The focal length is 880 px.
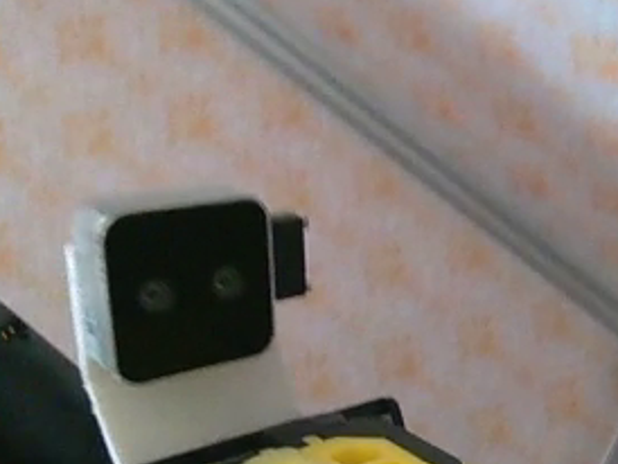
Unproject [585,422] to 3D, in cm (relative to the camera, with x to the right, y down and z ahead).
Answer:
(30.3, 21.0, 93.0)

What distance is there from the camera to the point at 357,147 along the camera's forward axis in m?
0.933

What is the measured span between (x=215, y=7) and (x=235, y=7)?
0.020 m

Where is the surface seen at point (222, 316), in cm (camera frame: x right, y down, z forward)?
(-2.0, 2.1, 22.0)

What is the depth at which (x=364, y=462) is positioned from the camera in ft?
0.648

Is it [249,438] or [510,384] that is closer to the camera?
[249,438]

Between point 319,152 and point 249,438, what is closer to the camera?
point 249,438

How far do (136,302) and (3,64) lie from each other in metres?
0.721

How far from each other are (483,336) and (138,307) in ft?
2.478

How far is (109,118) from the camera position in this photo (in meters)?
0.879

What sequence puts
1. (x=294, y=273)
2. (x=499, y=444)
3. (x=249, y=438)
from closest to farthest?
(x=249, y=438), (x=294, y=273), (x=499, y=444)

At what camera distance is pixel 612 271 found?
912mm

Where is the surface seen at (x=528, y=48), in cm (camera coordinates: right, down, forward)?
(18.0, -15.0, 70.9)

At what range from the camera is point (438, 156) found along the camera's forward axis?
92.9 centimetres

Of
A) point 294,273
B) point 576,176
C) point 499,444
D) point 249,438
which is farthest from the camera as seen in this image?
point 499,444

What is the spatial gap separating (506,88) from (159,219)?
61.4 cm

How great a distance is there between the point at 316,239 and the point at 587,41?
0.353 meters

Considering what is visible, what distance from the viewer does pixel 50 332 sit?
825 millimetres

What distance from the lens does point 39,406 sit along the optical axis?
10.79 inches

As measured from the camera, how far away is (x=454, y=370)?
908 mm

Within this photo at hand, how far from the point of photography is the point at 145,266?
0.208 m

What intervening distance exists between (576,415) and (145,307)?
0.813 meters
